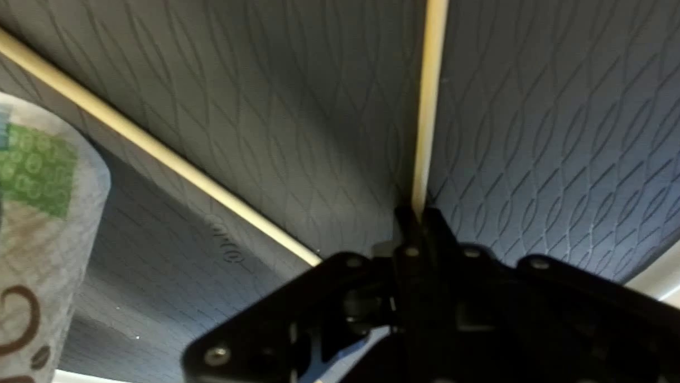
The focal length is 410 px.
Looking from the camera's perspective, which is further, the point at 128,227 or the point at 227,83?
the point at 128,227

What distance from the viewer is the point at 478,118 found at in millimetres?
140

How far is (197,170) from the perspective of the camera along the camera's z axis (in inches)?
6.09

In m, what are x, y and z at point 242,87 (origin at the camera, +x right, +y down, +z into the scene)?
(-0.031, -0.033, 0.129)

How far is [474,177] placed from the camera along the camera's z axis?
6.35 inches

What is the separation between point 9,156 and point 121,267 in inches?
3.92

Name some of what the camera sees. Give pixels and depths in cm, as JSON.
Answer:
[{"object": "dark round tray", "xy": [316, 62], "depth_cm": 12.3}, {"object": "cup", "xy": [33, 252], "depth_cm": 11.2}, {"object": "thin wooden stirrer", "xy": [430, 89], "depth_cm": 13.1}]

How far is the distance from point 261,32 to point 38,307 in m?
0.096

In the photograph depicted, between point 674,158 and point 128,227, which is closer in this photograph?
point 674,158

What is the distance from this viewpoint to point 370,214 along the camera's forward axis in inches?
6.97

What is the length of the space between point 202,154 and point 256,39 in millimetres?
51

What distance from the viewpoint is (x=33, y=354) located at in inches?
4.25

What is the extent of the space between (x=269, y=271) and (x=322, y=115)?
0.101m

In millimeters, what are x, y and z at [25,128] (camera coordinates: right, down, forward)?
(-96, -19, 126)

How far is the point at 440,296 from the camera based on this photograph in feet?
0.321

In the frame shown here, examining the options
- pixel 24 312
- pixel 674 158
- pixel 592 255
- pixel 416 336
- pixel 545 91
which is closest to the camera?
pixel 416 336

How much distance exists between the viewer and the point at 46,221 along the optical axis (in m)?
0.118

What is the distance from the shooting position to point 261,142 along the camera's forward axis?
14.6 cm
